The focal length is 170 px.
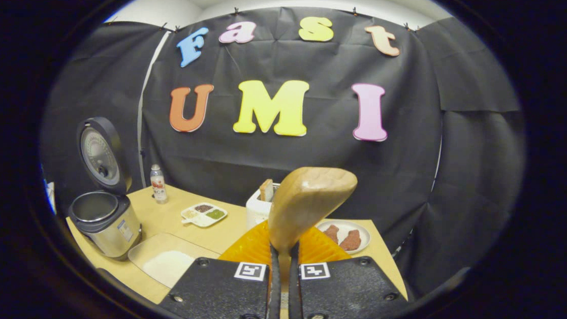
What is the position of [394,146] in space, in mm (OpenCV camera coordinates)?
(528, -69, 643)

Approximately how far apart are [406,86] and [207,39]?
1.259 meters

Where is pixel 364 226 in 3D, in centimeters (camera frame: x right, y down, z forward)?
(33.3, 31.6, 55.9)

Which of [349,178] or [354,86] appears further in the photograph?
[354,86]

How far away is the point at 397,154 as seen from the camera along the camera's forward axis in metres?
0.644

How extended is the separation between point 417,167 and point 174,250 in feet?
3.501

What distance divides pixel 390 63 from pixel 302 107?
0.602 metres

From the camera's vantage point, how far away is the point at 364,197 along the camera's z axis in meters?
0.701

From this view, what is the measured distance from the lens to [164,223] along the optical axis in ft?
1.451

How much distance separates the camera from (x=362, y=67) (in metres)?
0.641

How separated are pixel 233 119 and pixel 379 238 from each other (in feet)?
2.874

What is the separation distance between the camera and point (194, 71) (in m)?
0.755

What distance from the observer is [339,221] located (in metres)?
0.572

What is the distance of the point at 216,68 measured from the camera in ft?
2.425

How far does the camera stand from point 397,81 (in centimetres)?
59.5

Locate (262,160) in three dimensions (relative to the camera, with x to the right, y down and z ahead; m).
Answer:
(-0.099, 0.004, 0.762)

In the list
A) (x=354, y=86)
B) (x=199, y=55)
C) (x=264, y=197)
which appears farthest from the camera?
(x=199, y=55)

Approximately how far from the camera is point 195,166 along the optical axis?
0.811 meters

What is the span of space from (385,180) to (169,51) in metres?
1.674

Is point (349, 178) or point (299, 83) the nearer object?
point (349, 178)

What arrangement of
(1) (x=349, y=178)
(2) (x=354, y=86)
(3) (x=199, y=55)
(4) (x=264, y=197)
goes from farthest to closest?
1. (3) (x=199, y=55)
2. (2) (x=354, y=86)
3. (4) (x=264, y=197)
4. (1) (x=349, y=178)

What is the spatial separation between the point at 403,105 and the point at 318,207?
85.8 centimetres

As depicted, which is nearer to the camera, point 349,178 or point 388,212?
point 349,178
